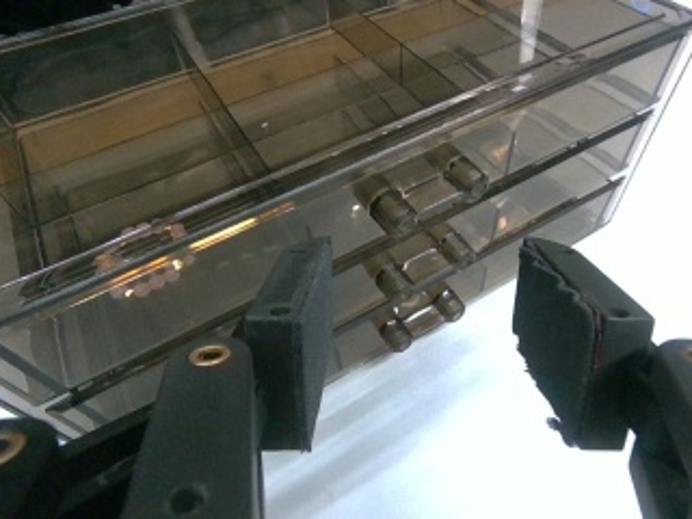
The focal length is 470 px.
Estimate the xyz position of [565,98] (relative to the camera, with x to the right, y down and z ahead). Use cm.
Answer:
(7.1, -5.2, 14.6)

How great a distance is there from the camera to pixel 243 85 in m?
0.229

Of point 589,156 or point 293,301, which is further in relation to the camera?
point 589,156

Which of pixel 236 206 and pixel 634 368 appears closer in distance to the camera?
pixel 634 368

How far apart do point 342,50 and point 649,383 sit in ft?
0.703

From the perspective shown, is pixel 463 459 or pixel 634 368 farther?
pixel 463 459

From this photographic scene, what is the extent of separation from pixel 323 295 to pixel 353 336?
0.086m

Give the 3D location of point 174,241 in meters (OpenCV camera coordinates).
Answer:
(-0.039, -0.004, 0.110)

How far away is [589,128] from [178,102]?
17.6 cm

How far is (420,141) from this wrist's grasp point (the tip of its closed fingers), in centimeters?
4.2

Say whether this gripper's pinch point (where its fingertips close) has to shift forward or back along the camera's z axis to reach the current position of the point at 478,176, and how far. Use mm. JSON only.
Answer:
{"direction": "forward", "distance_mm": 22}

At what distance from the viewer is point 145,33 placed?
0.201 metres

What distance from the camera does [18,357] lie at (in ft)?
0.352

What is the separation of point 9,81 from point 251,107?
9.4 cm

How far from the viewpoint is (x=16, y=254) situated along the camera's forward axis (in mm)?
140

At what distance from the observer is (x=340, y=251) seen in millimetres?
140

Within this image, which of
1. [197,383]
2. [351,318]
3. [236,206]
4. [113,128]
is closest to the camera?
[197,383]

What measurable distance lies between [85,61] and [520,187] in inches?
7.03

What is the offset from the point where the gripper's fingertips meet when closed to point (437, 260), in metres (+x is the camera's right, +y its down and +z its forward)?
(0.014, -0.007, 0.052)

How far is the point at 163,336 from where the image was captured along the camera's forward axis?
0.414 ft

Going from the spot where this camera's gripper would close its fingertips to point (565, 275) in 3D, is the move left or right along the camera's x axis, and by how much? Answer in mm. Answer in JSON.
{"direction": "right", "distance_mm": 22}

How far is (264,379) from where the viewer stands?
7.7cm

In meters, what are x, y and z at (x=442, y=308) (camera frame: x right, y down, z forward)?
(0.039, 0.020, 0.189)

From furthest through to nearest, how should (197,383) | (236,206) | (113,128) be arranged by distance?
(113,128)
(236,206)
(197,383)

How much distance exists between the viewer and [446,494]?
6.50 inches

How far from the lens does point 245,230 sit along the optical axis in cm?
11.7

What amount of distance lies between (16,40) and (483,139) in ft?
0.570
